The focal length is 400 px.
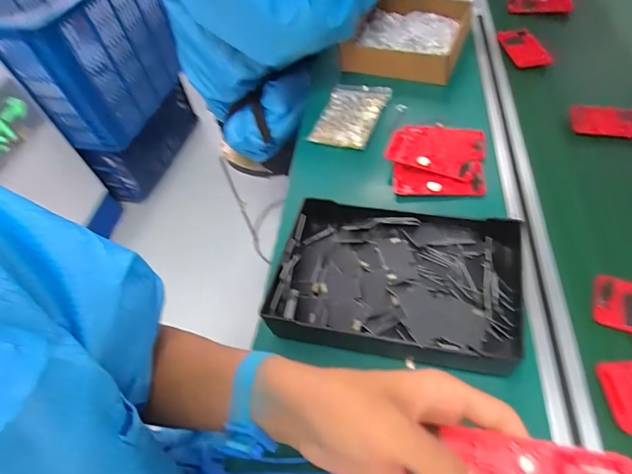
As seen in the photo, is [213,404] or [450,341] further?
[450,341]

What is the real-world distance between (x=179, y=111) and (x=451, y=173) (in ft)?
4.516

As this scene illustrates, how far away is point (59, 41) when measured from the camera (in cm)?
111.0

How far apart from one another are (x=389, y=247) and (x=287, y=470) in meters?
0.236

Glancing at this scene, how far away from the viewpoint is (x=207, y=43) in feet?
2.469

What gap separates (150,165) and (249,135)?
2.821 feet

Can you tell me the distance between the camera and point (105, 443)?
254 mm

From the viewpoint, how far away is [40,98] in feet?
4.164

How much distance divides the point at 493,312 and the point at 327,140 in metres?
0.370

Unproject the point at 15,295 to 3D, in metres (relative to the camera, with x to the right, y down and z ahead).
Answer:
(-0.162, 0.032, 0.242)

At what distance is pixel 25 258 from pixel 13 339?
7.1 centimetres

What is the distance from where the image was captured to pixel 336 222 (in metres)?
0.491

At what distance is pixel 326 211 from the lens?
0.483 m

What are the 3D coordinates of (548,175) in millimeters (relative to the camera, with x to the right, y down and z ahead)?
(372, -98, 595)

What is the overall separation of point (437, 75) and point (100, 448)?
74.0cm

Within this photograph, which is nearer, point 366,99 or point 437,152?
point 437,152

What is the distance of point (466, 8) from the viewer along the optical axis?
0.753 meters

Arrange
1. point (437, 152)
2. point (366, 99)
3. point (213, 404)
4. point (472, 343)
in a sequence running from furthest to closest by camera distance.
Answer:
point (366, 99) → point (437, 152) → point (472, 343) → point (213, 404)

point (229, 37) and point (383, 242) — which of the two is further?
point (229, 37)

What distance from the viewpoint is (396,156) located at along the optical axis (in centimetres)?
55.6

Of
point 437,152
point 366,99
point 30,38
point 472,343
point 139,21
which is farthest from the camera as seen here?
point 139,21

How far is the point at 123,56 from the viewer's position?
1.366 m

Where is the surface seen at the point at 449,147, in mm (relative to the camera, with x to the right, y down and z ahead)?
(196, -130, 562)
